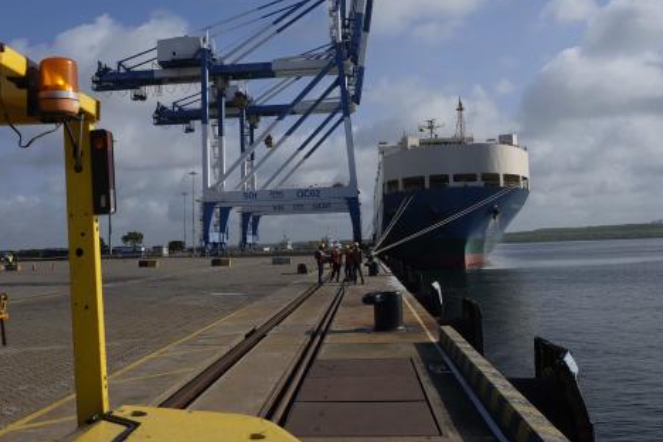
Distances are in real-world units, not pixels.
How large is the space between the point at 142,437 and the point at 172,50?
51137mm

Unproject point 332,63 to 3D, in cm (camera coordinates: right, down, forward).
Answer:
(0, -1053, 5177)

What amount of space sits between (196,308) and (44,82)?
1808cm

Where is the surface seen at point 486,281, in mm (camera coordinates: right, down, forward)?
(7381, 2830, 39584)

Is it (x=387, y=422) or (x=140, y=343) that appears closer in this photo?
(x=387, y=422)

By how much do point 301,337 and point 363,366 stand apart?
296 cm

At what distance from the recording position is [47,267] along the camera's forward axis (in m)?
53.8

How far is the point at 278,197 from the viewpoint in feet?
173

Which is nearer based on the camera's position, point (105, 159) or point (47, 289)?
point (105, 159)

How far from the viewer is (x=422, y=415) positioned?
6.99 metres

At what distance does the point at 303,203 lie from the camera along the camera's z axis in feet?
174

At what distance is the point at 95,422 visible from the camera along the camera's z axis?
9.43 ft

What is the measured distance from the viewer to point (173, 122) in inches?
2237

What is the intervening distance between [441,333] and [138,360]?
14.3 feet

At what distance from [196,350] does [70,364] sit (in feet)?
6.00

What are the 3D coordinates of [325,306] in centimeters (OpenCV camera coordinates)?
(-19, 189, 1786)

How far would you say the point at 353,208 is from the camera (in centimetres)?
5260

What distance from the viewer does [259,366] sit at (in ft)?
32.1

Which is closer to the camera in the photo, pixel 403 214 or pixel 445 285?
pixel 445 285

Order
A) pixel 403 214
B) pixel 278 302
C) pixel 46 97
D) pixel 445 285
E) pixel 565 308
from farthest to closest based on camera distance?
pixel 403 214, pixel 445 285, pixel 565 308, pixel 278 302, pixel 46 97

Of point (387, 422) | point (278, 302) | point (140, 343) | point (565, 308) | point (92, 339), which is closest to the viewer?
point (92, 339)

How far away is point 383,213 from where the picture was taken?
5252 cm

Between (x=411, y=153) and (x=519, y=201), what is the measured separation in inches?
299
